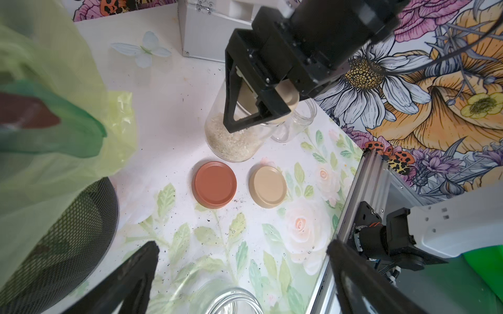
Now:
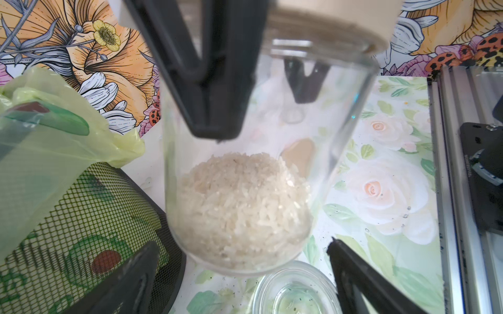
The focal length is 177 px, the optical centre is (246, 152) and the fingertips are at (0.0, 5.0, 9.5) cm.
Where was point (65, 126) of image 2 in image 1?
[74, 152]
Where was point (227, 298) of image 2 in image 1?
[156, 283]
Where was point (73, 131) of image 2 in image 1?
[82, 154]
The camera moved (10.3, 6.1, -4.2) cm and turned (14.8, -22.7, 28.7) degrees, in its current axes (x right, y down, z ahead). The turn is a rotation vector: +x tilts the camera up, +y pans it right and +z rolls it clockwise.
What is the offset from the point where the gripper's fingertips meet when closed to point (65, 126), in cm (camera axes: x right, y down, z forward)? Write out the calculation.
Match in image 1: (74, 152)
Lens distortion: small
Corrected for the turn = (74, 152) rotated by (-14.8, 22.7, -28.7) degrees = (193, 247)
Shift in x = 193 - 65 = 128 px
Pixels from centre = 193 - 246 = -53 px
Depth = (focal length · move right - pixels from centre · move ahead) / shift = (177 · 10.3 - (-53) · (-4.2)) / 128 = (1823.1 - 222.6) / 128 = 1600.5 / 128 = 12.5 cm
Right of the camera = (x - centre x) · depth / focal length = (65 - 246) · 12.5 / 177 = -12.8 cm
Down from the camera = (y - centre y) · depth / focal length = (126 - 152) · 12.5 / 177 = -1.8 cm
Offset = (right, down, depth) - fingertips = (-12.8, -1.8, 12.5) - (0.0, 5.0, 9.5) = (-12.8, -6.8, 3.0) cm
Would closing now pinch that exact spot? no
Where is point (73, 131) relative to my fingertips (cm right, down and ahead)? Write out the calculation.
Match in image 1: (82, 154)
Lens distortion: small
Corrected for the turn = (82, 154) rotated by (-14.8, 22.7, -28.7) degrees = (199, 247)
Shift in x = 199 - 73 = 126 px
Pixels from centre = 199 - 246 = -47 px
Depth = (focal length · move right - pixels from centre · move ahead) / shift = (177 · 10.3 - (-47) · (-4.2)) / 126 = (1823.1 - 197.4) / 126 = 1625.7 / 126 = 12.9 cm
Right of the camera ≈ -12.7 cm
Down from the camera ≈ -1.4 cm
Offset = (right, down, depth) - fingertips = (-12.7, -1.4, 12.9) - (0.0, 5.0, 9.5) = (-12.7, -6.4, 3.4) cm
Would closing now pinch that exact spot? no
